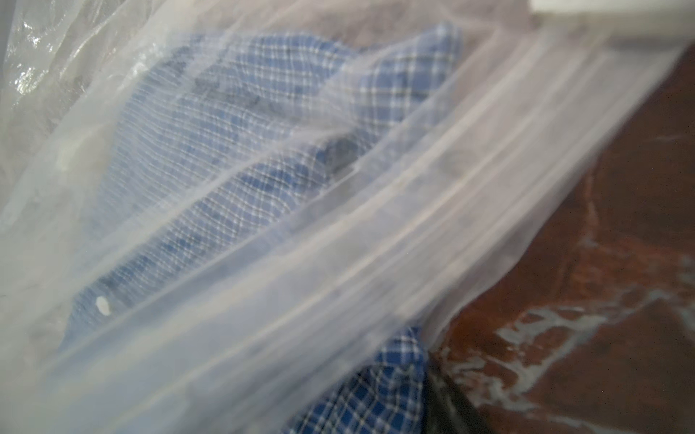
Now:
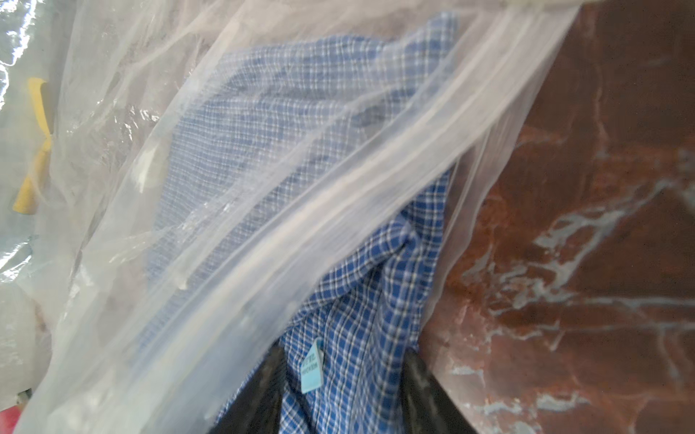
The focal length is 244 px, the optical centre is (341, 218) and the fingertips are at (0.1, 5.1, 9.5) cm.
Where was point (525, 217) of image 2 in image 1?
[489, 301]
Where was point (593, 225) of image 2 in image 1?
[568, 328]
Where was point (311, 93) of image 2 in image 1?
[259, 102]
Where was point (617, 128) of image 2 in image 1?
[610, 213]
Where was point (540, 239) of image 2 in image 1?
[505, 331]
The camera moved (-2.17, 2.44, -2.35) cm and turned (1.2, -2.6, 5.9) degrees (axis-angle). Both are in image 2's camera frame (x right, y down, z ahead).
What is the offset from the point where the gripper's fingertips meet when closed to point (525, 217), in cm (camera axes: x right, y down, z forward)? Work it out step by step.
In image 1: (489, 301)
Lens distortion: small
With the camera's turn undone = (489, 301) rotated by (-1.2, 2.6, -5.9) degrees = (514, 292)
Shift in y = 292 - 217 = 75 px
Pixels from centre = 292 - 218 = 74 px
Depth = (focal length * move down - pixels from centre * move ahead) / shift = (244 * 2.44 - 74 * (-2.35)) / 75 = (595.36 - (-173.9)) / 75 = 769.26 / 75 = 10.3 cm
Right of the camera = (x - centre x) * depth / focal length = (525 - 341) * 10.3 / 244 = 7.8 cm
Down from the camera = (y - centre y) * depth / focal length = (217 - 218) * 10.3 / 244 = 0.0 cm
Offset = (right, down, depth) - fingertips = (7.8, 0.0, 10.3) - (0.1, 5.1, 9.5) = (7.7, -5.1, 0.8) cm
Is that point where the fingertips would close? no
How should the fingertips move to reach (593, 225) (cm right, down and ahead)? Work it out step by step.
In image 1: (568, 328)
Lens distortion: small
With the camera's turn undone = (568, 328) rotated by (-1.2, 2.6, -5.9) degrees = (603, 314)
Shift in y = 314 - 225 = 89 px
Pixels from centre = 314 - 218 = 96 px
Depth = (focal length * move down - pixels from centre * move ahead) / shift = (244 * 2.44 - 96 * (-2.35)) / 89 = (595.36 - (-225.6)) / 89 = 820.96 / 89 = 9.2 cm
Right of the camera = (x - centre x) * depth / focal length = (593 - 341) * 9.2 / 244 = 9.5 cm
Down from the camera = (y - centre y) * depth / focal length = (225 - 218) * 9.2 / 244 = 0.3 cm
Offset = (right, down, depth) - fingertips = (9.5, 0.3, 9.2) - (0.1, 5.1, 9.5) = (9.4, -4.8, -0.3) cm
Is that point where the fingertips would close? no
